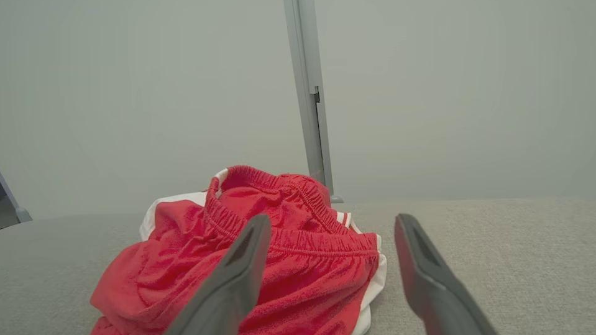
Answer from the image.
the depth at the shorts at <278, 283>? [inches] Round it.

8 in

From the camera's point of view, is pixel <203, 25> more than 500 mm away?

yes

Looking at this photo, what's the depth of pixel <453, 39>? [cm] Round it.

58 cm

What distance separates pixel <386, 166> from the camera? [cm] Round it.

69 cm

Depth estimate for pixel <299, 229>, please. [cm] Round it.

23 cm

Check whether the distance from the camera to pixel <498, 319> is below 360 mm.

yes

